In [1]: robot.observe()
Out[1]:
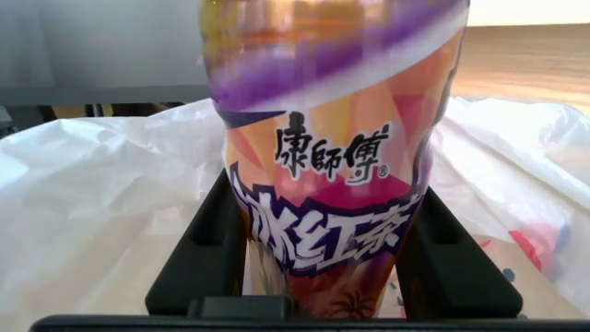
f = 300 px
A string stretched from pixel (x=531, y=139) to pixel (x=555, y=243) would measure 5 centimeters.
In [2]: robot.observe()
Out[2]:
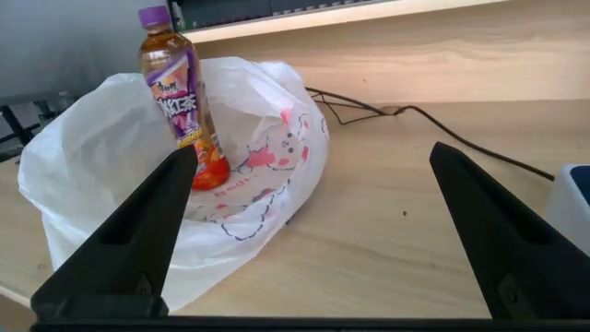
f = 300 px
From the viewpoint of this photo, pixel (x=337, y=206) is 34 centimeters away.
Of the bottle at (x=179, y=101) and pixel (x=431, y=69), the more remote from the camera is pixel (x=431, y=69).
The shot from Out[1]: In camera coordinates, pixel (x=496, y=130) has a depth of 15 centimeters.
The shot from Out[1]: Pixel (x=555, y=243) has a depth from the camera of 15 centimeters.
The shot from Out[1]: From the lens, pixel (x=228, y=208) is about 9 centimeters away.
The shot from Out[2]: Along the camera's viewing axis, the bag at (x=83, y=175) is 34 centimeters out.
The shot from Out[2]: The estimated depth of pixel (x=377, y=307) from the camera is 23 centimeters.
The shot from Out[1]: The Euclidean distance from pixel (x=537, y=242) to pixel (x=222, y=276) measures 17 centimeters.
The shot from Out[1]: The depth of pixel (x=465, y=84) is 33 centimeters.
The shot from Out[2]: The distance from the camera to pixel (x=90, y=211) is 30 centimeters.
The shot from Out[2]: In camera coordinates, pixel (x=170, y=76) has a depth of 34 centimeters.
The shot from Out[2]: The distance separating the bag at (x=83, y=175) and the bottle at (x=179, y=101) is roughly 14 centimeters.
